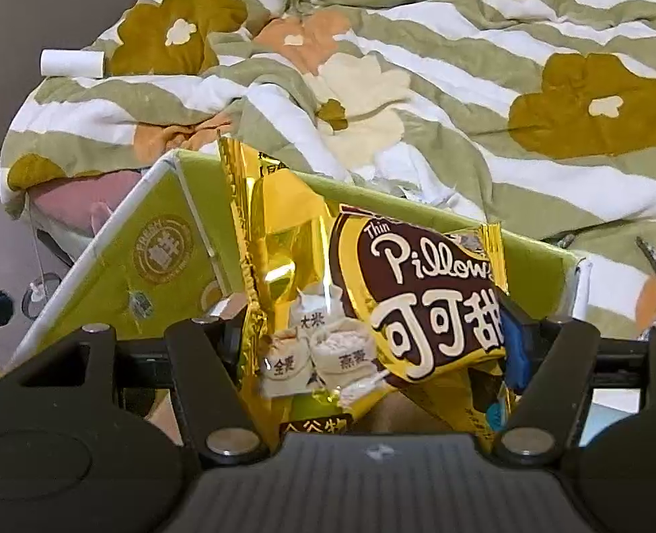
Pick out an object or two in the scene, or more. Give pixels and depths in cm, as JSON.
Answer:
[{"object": "floral striped duvet", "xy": [506, 47], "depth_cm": 68.6}]

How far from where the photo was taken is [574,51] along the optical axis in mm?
649

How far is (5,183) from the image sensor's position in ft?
2.494

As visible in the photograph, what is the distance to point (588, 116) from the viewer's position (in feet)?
1.923

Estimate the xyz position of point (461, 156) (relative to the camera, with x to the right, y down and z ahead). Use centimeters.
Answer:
(16.7, -13.5, 60.1)

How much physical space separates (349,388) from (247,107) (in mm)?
651

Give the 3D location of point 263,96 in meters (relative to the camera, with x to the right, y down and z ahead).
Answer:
(-0.097, -0.243, 0.694)

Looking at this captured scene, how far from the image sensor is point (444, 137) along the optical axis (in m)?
0.622

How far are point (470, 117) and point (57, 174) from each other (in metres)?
0.653

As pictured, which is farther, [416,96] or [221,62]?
[221,62]

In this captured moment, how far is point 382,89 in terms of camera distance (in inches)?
27.27

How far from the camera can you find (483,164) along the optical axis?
59.4cm

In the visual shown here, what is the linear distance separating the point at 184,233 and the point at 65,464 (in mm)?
277

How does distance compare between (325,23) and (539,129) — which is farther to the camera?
(325,23)

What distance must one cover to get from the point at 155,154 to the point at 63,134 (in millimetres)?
168

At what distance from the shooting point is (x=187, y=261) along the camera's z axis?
328mm

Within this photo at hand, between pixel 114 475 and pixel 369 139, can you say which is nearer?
pixel 114 475

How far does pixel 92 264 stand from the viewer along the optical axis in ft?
0.888
